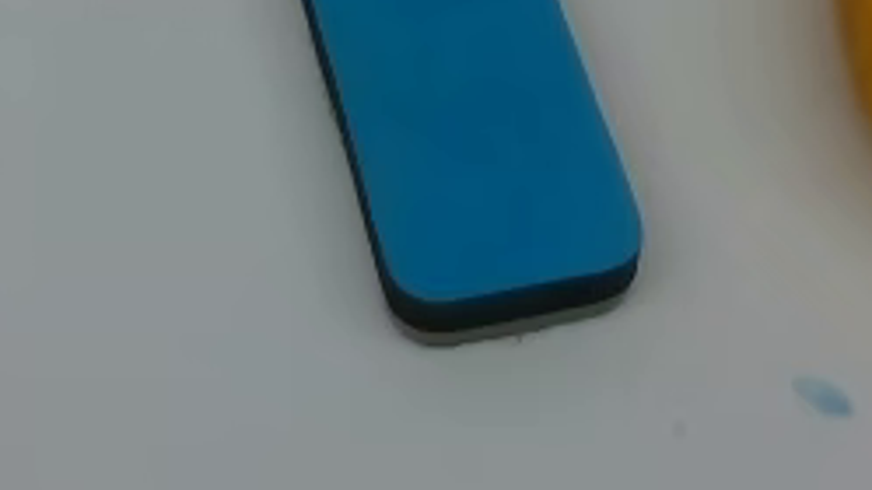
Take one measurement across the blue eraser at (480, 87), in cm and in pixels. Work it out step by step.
Real size ~ 5.0 cm
Opposite edges: (340, 128), (582, 59)
Apparent size = sqrt((582 - 340)**2 + (128 - 59)**2) = 252 px
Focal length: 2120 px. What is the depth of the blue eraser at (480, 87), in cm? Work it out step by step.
Distance = focal length * real size / apparent size = 2120 * 5.0 / 252 = 42.1 cm
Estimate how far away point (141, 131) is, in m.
0.43
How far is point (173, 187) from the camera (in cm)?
42.5
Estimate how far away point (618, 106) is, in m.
0.43
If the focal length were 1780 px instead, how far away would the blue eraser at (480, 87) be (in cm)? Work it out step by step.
Distance = focal length * real size / apparent size = 1780 * 5.0 / 252 = 35.3 cm
